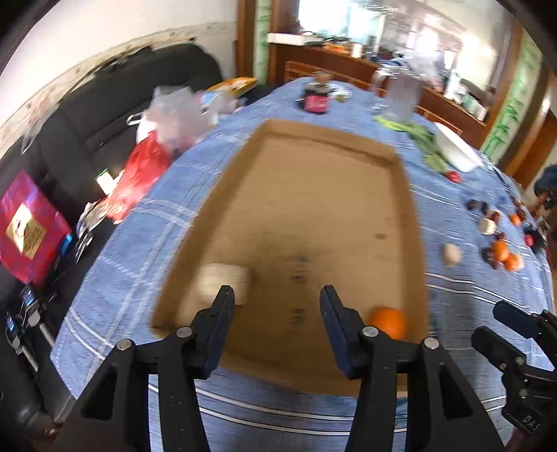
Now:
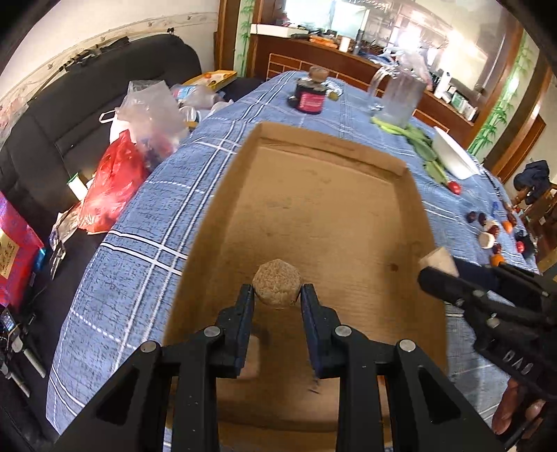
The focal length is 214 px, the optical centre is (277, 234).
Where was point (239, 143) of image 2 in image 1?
[251, 137]
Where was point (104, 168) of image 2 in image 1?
[133, 163]
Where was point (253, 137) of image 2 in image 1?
[261, 130]
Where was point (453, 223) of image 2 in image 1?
[450, 208]
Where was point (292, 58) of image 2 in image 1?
[308, 65]
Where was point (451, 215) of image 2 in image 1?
[448, 201]
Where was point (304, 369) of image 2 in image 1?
[287, 311]
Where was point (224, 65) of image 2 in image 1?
[245, 72]
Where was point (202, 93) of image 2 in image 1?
[224, 99]
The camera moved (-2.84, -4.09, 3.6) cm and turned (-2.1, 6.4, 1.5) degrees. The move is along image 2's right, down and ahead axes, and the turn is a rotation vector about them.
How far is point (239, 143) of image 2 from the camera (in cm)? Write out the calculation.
Match in image 1: (251, 137)
Lens distortion: too large to triangulate
Depth ≈ 24.7 cm
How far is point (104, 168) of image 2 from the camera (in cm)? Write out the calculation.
Match in image 1: (133, 163)
Lens distortion: too large to triangulate
Depth ≈ 39.1 cm
